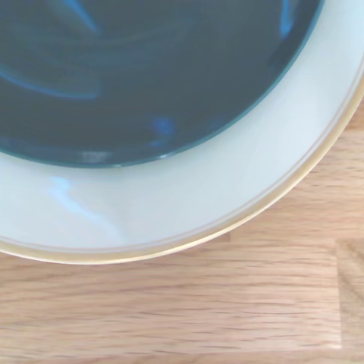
[request] In this picture, how far from the camera is pixel 275,246? In cm, please.
[reply] roughly 21.1cm
[request] Work out how far pixel 4,151 is from the camera's viewpoint. In cm, please.
[reply] roughly 20.3cm
[request] How far away does pixel 337,243 sit from the point where this was shot? In cm, please.
[reply] roughly 21.0cm
[request] What is the distance between the camera and pixel 176,167? In cm, please.
[reply] roughly 20.2cm
[request] From this vantage point, how far off is pixel 338,183? In cm, please.
[reply] roughly 21.1cm
